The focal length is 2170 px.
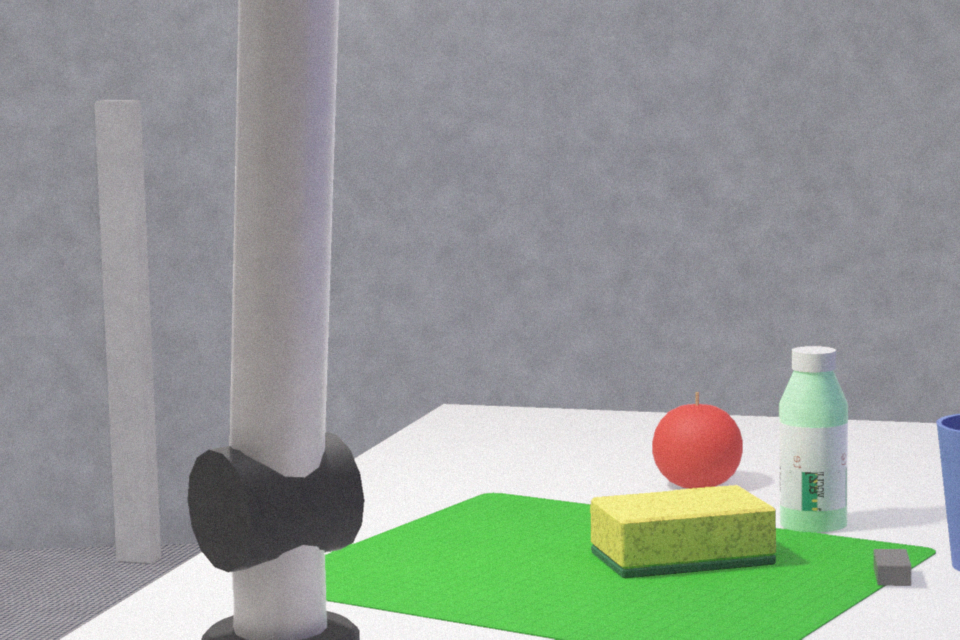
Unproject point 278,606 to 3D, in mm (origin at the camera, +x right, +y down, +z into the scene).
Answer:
(-108, 154, 1163)

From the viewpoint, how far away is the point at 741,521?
1.41m

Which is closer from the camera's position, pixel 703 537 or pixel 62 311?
pixel 703 537

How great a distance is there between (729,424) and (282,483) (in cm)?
55.9

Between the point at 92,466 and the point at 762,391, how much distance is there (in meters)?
1.52

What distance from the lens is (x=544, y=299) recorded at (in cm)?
486.8

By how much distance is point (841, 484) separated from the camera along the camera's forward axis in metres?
1.50

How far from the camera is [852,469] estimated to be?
1.70 m

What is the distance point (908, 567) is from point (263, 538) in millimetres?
446

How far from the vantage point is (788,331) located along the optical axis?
4911 millimetres

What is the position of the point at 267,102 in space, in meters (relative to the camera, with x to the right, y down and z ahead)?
(-0.108, -0.111, 1.102)

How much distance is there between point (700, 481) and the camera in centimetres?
161.9

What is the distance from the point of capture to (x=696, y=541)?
55.31 inches

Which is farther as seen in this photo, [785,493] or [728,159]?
[728,159]

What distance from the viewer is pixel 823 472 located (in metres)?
1.50

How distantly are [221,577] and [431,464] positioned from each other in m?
0.35

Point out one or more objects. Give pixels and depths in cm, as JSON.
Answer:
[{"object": "sponge", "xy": [683, 531], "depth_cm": 140.1}, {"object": "block", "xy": [892, 567], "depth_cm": 136.5}]
